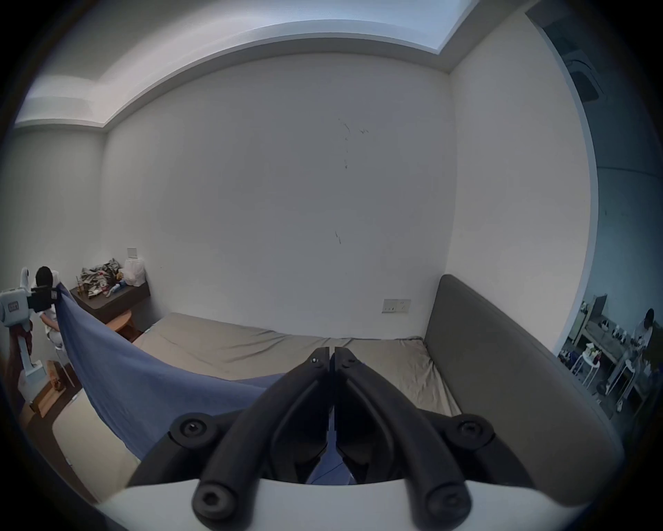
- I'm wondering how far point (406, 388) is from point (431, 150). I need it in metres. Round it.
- Approx. 1.29 metres.
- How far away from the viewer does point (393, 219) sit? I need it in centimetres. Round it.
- Approx. 102 centimetres.
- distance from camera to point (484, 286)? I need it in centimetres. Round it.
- Approx. 73 centimetres.
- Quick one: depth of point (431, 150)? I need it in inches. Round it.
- Approx. 35 inches.
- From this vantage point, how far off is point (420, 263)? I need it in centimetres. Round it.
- Approx. 108 centimetres.
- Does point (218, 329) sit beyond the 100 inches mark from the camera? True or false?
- False.
